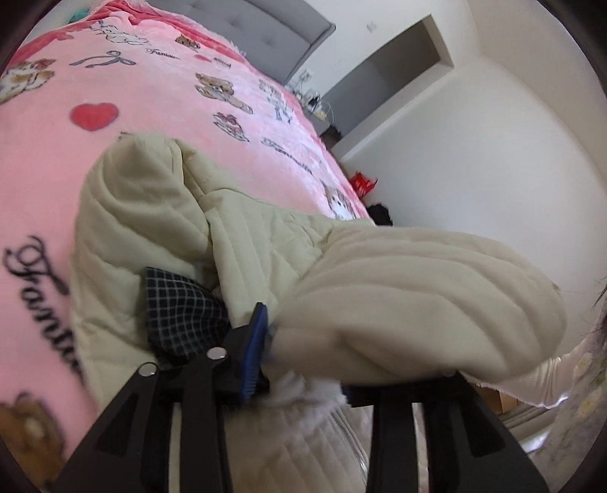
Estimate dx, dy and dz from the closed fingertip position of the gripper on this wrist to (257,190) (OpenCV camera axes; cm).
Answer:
(-6.8, -14.2, 24.0)

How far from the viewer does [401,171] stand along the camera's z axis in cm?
215.1

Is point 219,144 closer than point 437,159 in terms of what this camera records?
Yes

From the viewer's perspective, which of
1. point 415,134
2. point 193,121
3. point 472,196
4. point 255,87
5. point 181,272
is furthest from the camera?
point 415,134

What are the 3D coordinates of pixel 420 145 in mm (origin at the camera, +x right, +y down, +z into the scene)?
(1268, -1139, 1997)

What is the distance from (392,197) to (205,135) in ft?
7.202

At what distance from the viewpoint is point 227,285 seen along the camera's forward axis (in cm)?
12.4

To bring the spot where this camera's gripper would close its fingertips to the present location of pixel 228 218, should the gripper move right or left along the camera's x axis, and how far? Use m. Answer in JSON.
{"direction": "left", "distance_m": 0.046}

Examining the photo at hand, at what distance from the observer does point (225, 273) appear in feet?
0.420

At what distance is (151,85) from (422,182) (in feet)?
7.517

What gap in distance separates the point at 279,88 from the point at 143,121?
101.6 centimetres

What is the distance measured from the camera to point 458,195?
1.734 metres

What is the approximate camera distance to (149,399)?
0.168 feet

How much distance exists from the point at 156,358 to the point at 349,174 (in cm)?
275.9

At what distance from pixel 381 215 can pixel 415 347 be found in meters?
2.061

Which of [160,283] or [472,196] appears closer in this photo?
[160,283]

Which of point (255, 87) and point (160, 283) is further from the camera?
point (255, 87)

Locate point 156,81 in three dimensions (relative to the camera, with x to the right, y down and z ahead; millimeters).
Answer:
(-300, -367, 320)

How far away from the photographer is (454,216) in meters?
1.760

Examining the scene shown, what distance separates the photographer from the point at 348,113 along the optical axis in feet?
11.140

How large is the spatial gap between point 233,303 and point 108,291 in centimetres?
8.3

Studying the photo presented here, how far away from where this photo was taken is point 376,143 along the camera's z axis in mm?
2371

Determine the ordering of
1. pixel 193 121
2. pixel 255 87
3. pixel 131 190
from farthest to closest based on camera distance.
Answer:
1. pixel 255 87
2. pixel 193 121
3. pixel 131 190

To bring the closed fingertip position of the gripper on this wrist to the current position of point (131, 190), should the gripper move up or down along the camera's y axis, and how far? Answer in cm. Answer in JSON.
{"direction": "up", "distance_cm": 7.4}

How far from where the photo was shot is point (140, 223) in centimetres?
11.5

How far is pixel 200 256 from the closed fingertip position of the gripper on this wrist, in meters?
0.073

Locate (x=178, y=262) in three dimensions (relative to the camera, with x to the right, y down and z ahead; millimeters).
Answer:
(-77, 5, 136)
